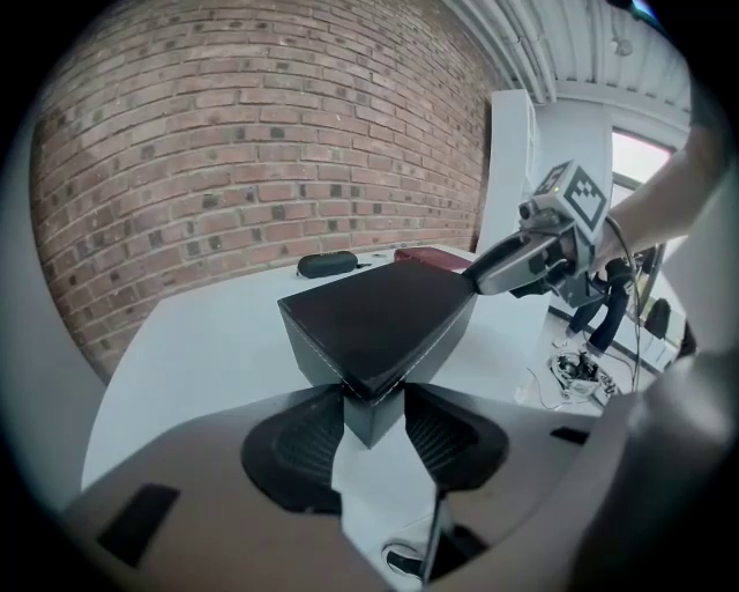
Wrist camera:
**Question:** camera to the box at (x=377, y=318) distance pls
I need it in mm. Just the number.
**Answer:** 135

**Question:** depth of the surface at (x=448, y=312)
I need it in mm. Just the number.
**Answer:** 143

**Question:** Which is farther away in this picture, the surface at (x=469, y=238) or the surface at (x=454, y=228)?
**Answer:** surface at (x=469, y=238)

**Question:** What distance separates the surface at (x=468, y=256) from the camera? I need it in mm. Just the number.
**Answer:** 717

